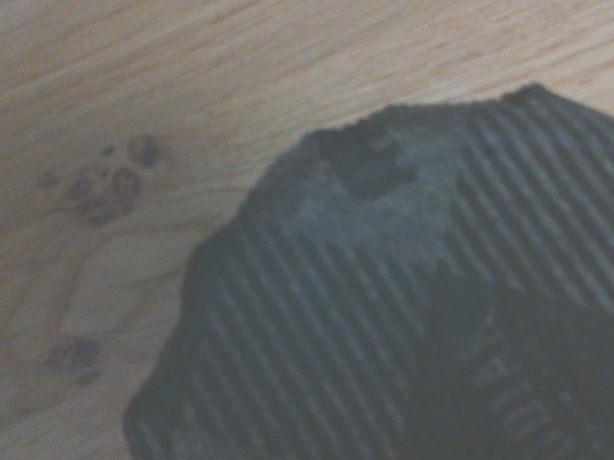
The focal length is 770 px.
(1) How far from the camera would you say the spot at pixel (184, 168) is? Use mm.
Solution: Maybe 191 mm.
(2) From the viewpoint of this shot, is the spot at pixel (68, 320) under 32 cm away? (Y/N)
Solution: Y.
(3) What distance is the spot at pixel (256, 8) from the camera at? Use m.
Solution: Around 0.202 m.
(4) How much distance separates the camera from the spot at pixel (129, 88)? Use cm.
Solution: 19.7 cm.
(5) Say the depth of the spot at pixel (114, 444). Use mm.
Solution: The depth is 174 mm.
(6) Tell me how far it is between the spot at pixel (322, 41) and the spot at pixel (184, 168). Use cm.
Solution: My estimate is 4.9 cm.
